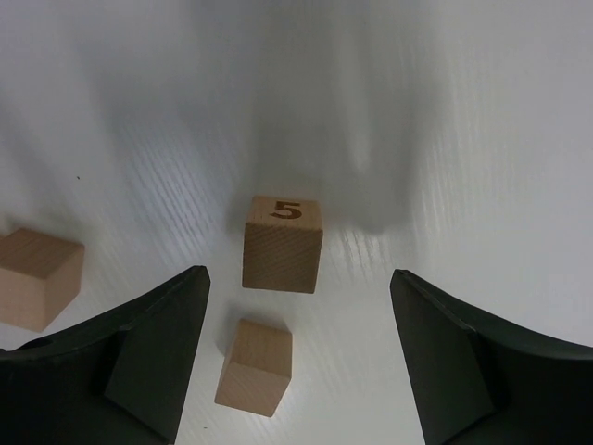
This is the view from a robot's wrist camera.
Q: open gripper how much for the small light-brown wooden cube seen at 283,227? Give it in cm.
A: ~2.9 centimetres
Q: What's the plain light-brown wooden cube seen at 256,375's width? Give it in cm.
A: ~3.1 centimetres
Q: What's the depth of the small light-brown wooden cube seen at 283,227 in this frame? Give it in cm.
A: ~13.7 centimetres
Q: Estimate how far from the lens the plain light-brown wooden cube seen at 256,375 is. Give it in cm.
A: ~16.9 centimetres
